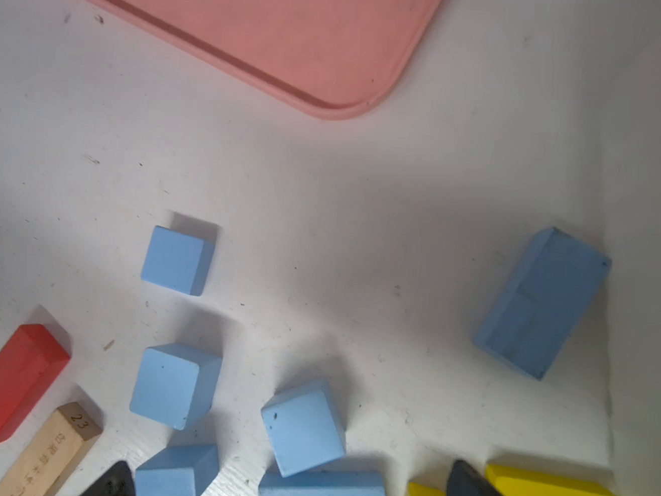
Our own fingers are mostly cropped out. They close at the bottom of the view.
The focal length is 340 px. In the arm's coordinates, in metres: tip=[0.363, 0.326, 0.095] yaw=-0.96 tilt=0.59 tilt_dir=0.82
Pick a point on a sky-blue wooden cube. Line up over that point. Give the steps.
Sky-blue wooden cube: pixel (178, 254)
Spot straight below the gripper: (309, 424)
Error right in the picture: about -0.070 m
Error up in the picture: about 0.074 m
Picture right, in the arm's axes = (cos(yaw), sin(yaw)) = (cos(-0.96), sin(-0.96)) = (0.574, -0.819)
Picture up, in the arm's axes = (-sin(yaw), cos(yaw)) = (0.819, 0.574)
Move = error right * picture right + error up * picture up = -0.070 * (0.574, -0.819) + 0.074 * (0.819, 0.574) = (0.020, 0.100) m
Target = tip + move = (0.363, 0.326) + (0.020, 0.100) = (0.383, 0.426) m
Length of the move = sqrt(0.020^2 + 0.100^2) = 0.102 m
Lined up to begin with (within 0.02 m)? 0.102 >= 0.02, so no
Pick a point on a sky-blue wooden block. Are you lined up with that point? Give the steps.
Sky-blue wooden block: pixel (559, 275)
Spot straight below the gripper: (309, 424)
Error right in the picture: about 0.111 m
Error up in the picture: about 0.061 m
Picture right, in the arm's axes = (cos(yaw), sin(yaw)) = (cos(-0.96), sin(-0.96)) = (0.574, -0.819)
Picture up, in the arm's axes = (-sin(yaw), cos(yaw)) = (0.819, 0.574)
Move = error right * picture right + error up * picture up = 0.111 * (0.574, -0.819) + 0.061 * (0.819, 0.574) = (0.114, -0.056) m
Target = tip + move = (0.363, 0.326) + (0.114, -0.056) = (0.477, 0.270) m
Length of the move = sqrt(0.114^2 + (-0.056)^2) = 0.127 m
Lined up (within 0.02 m)? 0.127 >= 0.02, so no
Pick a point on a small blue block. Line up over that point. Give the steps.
Small blue block: pixel (178, 378)
Spot straight below the gripper: (309, 424)
Error right in the picture: about -0.062 m
Error up in the picture: about 0.016 m
Picture right, in the arm's axes = (cos(yaw), sin(yaw)) = (cos(-0.96), sin(-0.96)) = (0.574, -0.819)
Picture up, in the arm's axes = (-sin(yaw), cos(yaw)) = (0.819, 0.574)
Move = error right * picture right + error up * picture up = -0.062 * (0.574, -0.819) + 0.016 * (0.819, 0.574) = (-0.022, 0.060) m
Target = tip + move = (0.363, 0.326) + (-0.022, 0.060) = (0.341, 0.386) m
Length of the move = sqrt((-0.022)^2 + 0.060^2) = 0.064 m
Lined up to begin with (within 0.02 m)? 0.064 >= 0.02, so no
